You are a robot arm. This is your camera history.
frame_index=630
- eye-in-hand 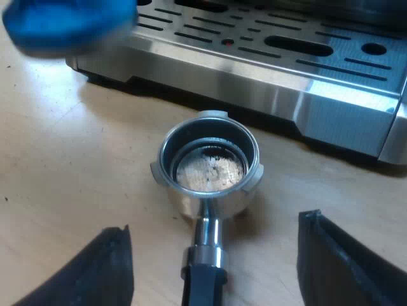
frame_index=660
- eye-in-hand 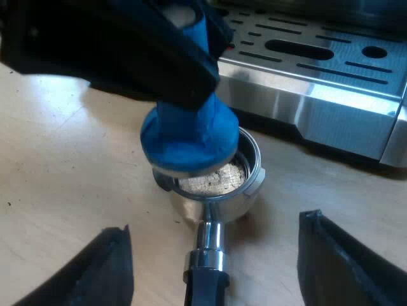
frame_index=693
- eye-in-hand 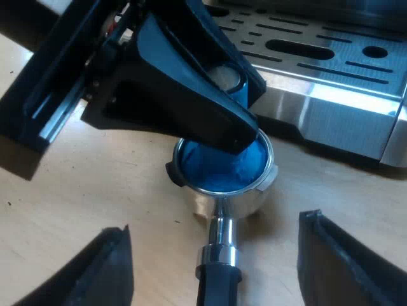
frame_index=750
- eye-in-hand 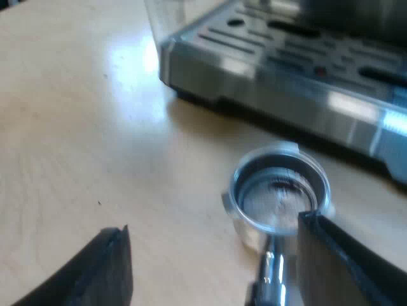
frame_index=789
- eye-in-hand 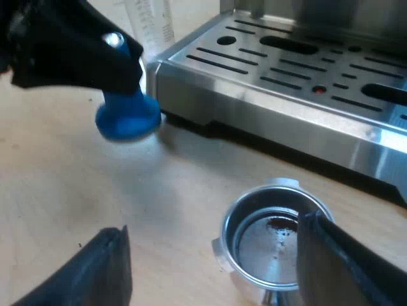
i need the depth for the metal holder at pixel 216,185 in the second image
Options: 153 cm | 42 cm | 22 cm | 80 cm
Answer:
22 cm
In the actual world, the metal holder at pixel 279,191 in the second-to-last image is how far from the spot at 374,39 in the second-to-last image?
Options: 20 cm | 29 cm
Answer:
20 cm
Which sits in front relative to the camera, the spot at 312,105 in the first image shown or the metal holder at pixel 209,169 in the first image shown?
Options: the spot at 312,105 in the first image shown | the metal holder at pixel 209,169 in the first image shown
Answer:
the metal holder at pixel 209,169 in the first image shown
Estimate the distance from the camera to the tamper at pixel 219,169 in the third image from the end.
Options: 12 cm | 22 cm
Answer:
22 cm
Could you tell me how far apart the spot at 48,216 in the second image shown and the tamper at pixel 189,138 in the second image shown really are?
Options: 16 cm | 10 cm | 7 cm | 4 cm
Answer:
16 cm
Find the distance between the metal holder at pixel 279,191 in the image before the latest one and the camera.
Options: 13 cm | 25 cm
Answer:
25 cm
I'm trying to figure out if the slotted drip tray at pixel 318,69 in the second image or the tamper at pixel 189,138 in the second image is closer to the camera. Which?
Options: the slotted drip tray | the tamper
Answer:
the tamper
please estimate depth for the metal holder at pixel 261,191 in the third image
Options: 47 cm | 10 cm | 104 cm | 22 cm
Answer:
22 cm
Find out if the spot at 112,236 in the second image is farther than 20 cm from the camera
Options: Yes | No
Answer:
No
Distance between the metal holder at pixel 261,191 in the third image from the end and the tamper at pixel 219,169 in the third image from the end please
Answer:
3 cm
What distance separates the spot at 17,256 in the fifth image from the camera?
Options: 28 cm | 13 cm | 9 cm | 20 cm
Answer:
28 cm
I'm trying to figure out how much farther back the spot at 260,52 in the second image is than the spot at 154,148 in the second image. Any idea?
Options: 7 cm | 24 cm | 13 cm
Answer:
13 cm
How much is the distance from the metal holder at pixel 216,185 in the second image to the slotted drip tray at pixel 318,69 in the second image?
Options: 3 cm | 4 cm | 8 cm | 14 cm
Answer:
14 cm
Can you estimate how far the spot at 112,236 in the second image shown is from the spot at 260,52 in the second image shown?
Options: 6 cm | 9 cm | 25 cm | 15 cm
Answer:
25 cm
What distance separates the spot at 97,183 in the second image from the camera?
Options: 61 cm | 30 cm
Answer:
30 cm
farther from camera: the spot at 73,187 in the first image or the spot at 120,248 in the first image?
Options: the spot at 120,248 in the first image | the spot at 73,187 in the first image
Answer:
the spot at 73,187 in the first image
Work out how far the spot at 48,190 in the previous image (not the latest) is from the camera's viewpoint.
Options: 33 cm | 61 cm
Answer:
33 cm
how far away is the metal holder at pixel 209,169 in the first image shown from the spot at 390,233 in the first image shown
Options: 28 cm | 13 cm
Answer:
13 cm
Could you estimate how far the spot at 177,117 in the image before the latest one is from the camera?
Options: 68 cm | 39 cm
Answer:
39 cm
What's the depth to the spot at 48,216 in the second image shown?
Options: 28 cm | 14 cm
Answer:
28 cm
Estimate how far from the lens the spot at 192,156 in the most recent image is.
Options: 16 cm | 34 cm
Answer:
34 cm
